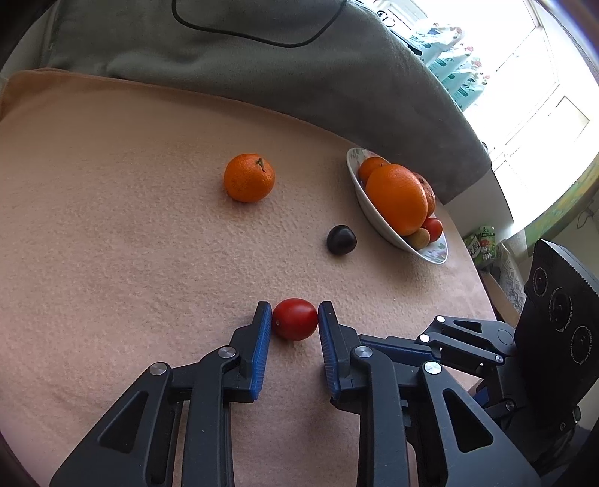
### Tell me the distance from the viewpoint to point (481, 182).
Approximately 0.460 meters.

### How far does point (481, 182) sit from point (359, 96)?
Approximately 0.490 meters.

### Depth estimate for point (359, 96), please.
Approximately 0.230 meters.

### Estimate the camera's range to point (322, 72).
Approximately 0.195 meters.

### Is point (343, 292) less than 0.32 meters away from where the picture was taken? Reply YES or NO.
YES.

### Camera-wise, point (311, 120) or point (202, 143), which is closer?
Point (202, 143).

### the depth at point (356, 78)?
Approximately 0.205 meters.

